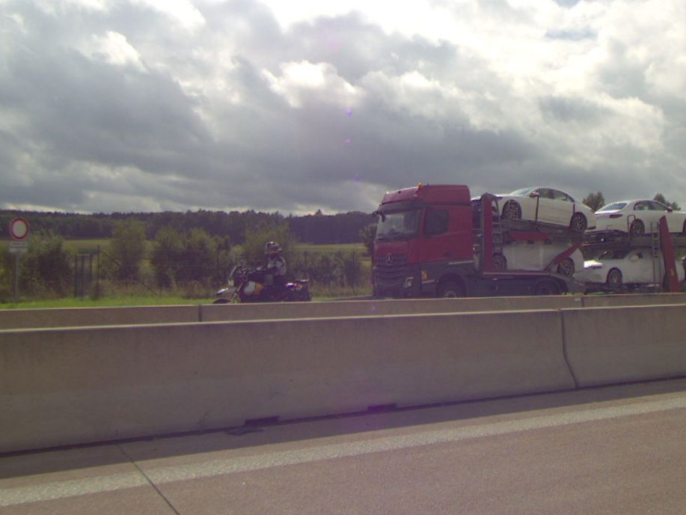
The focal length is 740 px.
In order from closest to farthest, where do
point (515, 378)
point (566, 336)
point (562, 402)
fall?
point (562, 402) < point (515, 378) < point (566, 336)

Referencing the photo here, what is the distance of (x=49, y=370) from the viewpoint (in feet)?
18.0

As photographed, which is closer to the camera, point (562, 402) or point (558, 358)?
point (562, 402)

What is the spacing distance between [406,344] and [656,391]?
274cm

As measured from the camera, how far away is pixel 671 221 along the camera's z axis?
88.6 feet

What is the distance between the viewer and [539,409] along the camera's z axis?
6.64m

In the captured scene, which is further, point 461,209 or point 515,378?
point 461,209

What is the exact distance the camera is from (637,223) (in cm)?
2649

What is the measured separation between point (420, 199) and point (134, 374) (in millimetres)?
18458

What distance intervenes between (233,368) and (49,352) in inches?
56.0

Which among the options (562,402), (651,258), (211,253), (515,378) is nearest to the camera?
(562,402)

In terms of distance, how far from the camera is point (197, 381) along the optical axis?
5947 mm

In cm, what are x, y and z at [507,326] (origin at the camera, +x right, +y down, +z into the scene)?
(171, 69, 761)

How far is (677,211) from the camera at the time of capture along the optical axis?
27488mm

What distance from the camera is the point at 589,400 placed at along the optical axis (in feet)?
22.8

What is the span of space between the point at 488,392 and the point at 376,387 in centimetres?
127

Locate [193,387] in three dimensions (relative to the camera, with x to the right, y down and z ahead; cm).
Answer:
(-119, 100, 596)

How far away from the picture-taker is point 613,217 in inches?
1009

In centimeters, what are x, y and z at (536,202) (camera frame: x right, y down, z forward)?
(635, -174, 2382)

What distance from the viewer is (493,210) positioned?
22598 millimetres

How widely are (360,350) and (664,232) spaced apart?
23051 millimetres

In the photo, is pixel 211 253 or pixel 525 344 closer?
pixel 525 344

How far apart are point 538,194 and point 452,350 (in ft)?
58.6
